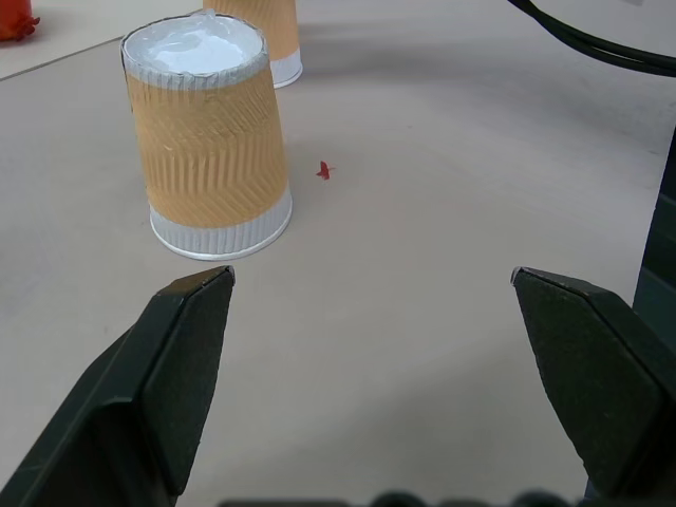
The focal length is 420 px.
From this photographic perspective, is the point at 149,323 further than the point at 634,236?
No

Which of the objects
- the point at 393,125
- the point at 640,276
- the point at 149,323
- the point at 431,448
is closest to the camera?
the point at 149,323

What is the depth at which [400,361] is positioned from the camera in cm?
18.0

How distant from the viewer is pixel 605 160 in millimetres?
293

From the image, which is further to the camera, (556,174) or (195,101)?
(556,174)

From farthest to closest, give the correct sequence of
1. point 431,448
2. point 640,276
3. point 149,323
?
point 640,276
point 431,448
point 149,323

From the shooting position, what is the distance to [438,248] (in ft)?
0.746

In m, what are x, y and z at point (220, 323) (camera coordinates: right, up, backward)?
(-0.027, -0.016, -0.094)

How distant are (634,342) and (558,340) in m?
0.018

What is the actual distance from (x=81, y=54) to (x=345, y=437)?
0.350 meters

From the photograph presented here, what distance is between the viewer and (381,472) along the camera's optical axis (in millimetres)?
149

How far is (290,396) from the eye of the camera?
0.542 ft

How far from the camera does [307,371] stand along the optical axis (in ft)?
0.569

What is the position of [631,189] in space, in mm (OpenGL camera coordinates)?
(195, 44, -273)

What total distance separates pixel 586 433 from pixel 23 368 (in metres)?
0.195

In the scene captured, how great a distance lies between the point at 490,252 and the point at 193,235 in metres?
0.156

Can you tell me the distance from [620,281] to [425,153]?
0.138 meters

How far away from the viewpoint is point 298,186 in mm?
249

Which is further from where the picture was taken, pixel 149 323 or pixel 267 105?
pixel 267 105

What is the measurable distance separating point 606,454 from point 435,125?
26.9cm

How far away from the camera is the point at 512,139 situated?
0.986ft

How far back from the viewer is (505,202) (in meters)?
0.256

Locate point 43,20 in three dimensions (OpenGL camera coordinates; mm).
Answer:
(-252, 201, -351)
